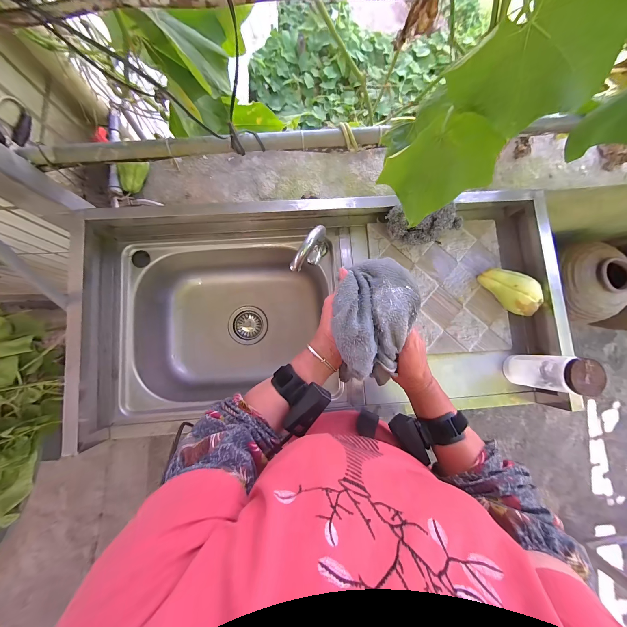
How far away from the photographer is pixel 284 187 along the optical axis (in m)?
0.667

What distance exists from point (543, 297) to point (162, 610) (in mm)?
698

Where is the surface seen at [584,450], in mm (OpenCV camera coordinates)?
(1224, 620, 1210)

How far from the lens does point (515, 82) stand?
216 mm

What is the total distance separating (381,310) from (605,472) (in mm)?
1629

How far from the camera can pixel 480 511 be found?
0.878ft

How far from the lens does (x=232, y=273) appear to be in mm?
730

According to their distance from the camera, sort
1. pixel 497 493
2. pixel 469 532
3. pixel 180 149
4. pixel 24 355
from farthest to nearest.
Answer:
pixel 24 355 → pixel 180 149 → pixel 497 493 → pixel 469 532

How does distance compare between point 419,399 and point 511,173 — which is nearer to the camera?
point 419,399

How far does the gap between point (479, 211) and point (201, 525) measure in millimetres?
752

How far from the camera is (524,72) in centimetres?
21.1

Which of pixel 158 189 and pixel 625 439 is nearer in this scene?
pixel 158 189

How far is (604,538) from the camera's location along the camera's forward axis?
118.2cm

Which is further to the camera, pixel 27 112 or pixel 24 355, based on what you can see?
pixel 24 355

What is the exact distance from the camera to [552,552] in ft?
0.875

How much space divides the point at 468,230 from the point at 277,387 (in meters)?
0.553

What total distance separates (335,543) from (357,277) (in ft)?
0.964

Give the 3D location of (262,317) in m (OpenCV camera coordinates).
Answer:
(-0.146, 0.011, 0.763)

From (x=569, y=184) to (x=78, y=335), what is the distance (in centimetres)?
119.1

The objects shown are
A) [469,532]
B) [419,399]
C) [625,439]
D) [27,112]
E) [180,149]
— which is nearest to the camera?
[469,532]

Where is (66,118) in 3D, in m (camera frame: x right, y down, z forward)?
(-0.549, -0.434, 0.597)

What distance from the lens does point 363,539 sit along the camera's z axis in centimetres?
20.6

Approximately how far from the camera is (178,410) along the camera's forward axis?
578 millimetres
